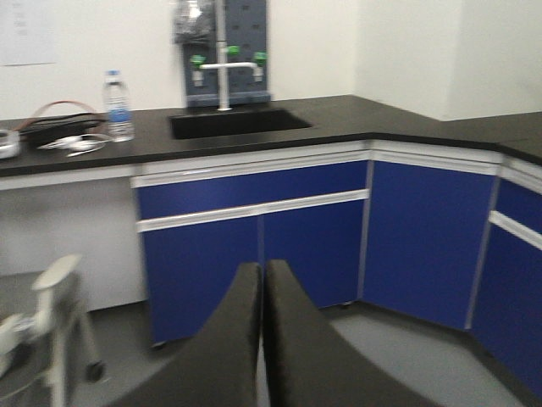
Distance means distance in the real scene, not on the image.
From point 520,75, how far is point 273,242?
1065 millimetres

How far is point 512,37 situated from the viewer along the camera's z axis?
1.433 meters

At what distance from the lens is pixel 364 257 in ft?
5.193

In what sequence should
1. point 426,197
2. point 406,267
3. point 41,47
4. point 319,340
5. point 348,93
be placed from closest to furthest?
point 319,340 < point 426,197 < point 406,267 < point 41,47 < point 348,93

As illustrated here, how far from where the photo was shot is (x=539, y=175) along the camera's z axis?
43.37 inches

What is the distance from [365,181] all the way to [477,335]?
0.631 metres

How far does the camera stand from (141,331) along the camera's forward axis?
163.9cm

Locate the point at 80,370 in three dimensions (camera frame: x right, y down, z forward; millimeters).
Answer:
(-626, 649, 1460)

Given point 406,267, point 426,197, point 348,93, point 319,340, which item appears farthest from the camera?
point 348,93

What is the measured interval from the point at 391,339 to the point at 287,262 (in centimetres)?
48.1

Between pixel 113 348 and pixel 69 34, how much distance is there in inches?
48.89

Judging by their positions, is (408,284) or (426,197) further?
(408,284)

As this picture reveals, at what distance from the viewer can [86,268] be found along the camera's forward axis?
5.542 ft

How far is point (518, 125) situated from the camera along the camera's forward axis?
1.390m

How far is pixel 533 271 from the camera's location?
115.8cm

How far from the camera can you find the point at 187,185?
1.305 meters

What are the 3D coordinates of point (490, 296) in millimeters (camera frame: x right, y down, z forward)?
(724, 354, 1327)

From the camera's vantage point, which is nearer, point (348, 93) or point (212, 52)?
point (212, 52)

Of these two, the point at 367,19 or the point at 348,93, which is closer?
the point at 367,19

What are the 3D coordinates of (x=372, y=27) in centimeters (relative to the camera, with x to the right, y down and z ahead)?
(49.6, -70.0, 188.0)

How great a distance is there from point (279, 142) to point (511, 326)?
887 mm

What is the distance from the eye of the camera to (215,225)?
1.380m

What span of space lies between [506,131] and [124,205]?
136.1 centimetres
